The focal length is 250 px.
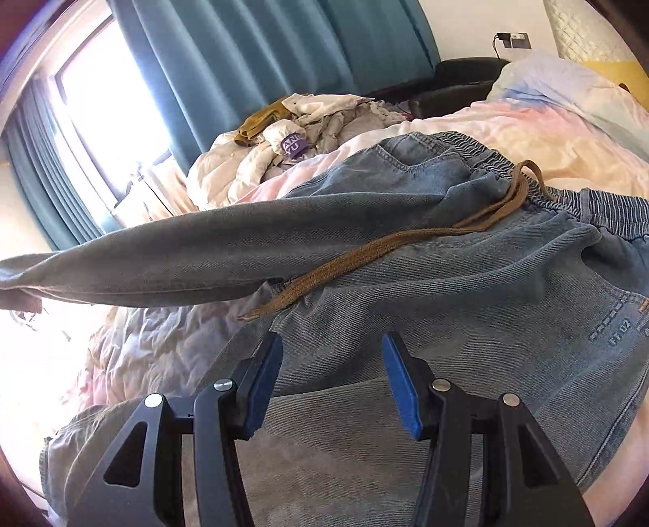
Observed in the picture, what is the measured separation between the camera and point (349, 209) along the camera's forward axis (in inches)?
7.82

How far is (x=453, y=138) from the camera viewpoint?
10.15 inches

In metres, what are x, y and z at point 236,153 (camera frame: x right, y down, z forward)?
(-0.405, -0.512, 0.936)

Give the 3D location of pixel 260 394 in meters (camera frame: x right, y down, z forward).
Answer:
(-0.025, 0.044, 0.079)

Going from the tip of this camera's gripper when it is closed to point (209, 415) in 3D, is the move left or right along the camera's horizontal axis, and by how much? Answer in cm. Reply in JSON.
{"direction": "left", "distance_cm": 3.7}

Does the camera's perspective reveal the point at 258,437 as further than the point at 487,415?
Yes

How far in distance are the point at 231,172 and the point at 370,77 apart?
3.229 ft

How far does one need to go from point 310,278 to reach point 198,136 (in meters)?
1.321

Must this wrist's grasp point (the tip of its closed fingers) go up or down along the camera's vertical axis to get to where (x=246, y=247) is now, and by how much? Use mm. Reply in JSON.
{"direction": "up", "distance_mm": 56}

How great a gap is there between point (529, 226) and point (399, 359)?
17.9 cm

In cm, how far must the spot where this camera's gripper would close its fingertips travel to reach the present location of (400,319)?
5.3

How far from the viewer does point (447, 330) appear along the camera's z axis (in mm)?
141

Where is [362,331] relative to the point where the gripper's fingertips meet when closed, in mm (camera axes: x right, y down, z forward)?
(20, 2, 29)

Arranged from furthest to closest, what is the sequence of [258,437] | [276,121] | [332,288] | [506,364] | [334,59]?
1. [334,59]
2. [276,121]
3. [332,288]
4. [258,437]
5. [506,364]

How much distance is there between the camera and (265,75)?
0.975 m

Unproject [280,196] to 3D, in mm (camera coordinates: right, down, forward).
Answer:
(-80, -121, 380)

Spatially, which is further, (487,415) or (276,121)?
(276,121)

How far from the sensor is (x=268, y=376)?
0.299 feet

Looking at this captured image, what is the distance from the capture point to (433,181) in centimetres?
22.8

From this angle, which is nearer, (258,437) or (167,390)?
(258,437)

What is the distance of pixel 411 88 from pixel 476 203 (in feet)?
4.756

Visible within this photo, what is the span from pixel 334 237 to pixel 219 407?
0.527 feet

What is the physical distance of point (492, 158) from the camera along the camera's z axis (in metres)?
0.221

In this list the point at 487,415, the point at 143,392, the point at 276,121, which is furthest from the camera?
the point at 276,121

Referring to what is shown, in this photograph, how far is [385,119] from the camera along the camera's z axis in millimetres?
897

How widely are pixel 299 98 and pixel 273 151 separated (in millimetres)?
301

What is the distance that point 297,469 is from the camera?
0.377 feet
